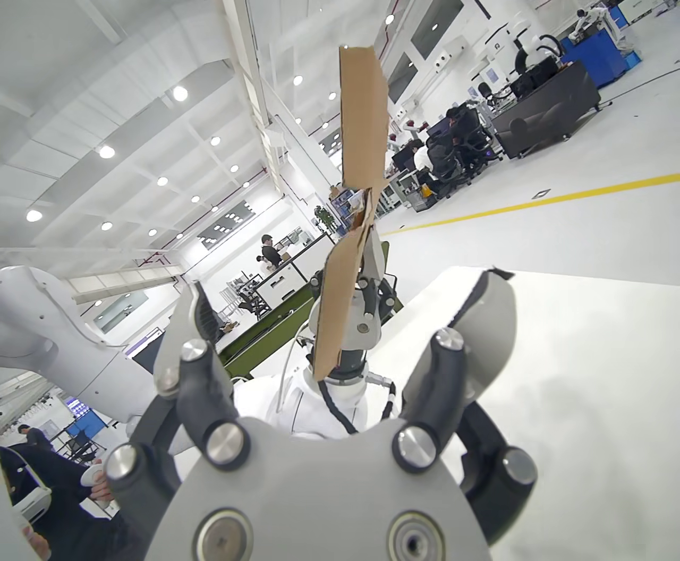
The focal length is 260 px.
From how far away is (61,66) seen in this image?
2491 mm

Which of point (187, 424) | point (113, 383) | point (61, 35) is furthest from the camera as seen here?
point (61, 35)

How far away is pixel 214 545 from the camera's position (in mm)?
43

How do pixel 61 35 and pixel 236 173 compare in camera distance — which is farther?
pixel 236 173

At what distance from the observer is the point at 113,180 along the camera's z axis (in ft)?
14.027

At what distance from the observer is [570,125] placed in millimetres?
2717

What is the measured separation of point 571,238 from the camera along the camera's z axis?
4.697 feet

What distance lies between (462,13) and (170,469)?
7.575 metres

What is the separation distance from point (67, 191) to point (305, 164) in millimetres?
4229

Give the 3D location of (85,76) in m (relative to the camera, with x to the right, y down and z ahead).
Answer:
(-2.804, -2.346, 2.753)

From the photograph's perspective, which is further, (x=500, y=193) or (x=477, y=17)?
(x=477, y=17)

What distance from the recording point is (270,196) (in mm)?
6748

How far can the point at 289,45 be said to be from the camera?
4.180m

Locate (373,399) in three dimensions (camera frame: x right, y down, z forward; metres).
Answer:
(0.090, 0.240, 0.486)

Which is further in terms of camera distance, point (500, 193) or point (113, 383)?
point (500, 193)

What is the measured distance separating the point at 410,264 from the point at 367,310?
9.372 feet

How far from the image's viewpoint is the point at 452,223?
3138 millimetres

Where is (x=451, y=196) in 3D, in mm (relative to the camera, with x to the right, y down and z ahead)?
(2070, -1291, 4109)

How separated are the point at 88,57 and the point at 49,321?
4.071 metres

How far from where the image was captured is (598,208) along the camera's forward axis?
145.9cm

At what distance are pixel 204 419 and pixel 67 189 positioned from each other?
5631 millimetres

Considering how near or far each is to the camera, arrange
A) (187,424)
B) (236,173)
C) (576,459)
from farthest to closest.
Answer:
(236,173) → (576,459) → (187,424)

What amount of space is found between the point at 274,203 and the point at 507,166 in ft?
16.869
